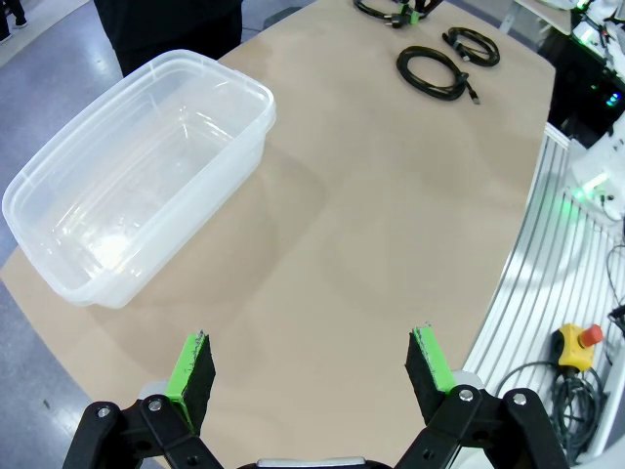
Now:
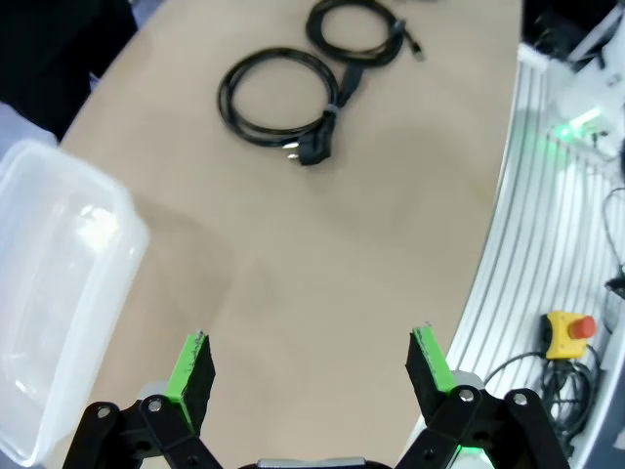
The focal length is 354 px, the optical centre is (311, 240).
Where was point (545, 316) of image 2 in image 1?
[557, 331]
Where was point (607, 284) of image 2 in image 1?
[610, 315]
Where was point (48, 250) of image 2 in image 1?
[154, 151]
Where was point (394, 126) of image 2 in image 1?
[455, 139]
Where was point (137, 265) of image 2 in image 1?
[245, 175]
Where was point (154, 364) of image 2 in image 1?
[233, 262]
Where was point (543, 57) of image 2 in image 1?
[565, 136]
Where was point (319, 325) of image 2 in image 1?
[390, 258]
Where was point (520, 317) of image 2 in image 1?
[536, 329]
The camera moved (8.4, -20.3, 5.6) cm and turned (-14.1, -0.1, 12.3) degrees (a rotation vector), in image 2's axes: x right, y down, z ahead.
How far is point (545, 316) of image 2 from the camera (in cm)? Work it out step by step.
Same point in image 1: (557, 331)
Lens distortion: too large to triangulate
Depth ≈ 52.3 cm
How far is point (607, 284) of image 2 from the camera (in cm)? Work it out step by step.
Same point in image 1: (610, 315)
Lens distortion: too large to triangulate
Depth ≈ 50.4 cm
